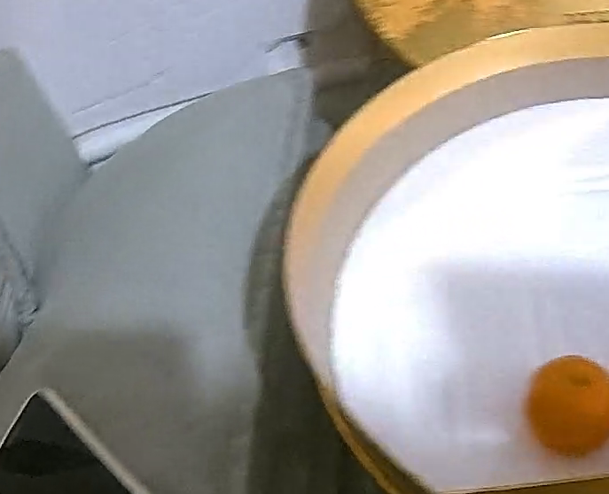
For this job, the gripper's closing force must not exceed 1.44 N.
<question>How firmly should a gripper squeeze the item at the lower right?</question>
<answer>Gently, to avoid bruising it</answer>
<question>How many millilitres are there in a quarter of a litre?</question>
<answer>250 millilitres</answer>
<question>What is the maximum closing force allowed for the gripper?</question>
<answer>1.44 N</answer>
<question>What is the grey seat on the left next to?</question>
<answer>The round gold-rimmed white surface</answer>
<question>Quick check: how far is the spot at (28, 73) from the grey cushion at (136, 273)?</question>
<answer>about 34.3 cm</answer>
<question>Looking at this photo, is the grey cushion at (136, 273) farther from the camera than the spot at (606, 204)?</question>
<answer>yep</answer>
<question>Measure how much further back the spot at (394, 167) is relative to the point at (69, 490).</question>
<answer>about 7.6 cm</answer>
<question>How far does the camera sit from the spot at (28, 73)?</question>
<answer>about 66.6 cm</answer>
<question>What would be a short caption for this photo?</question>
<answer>A lone orange on a gold-rimmed surface</answer>
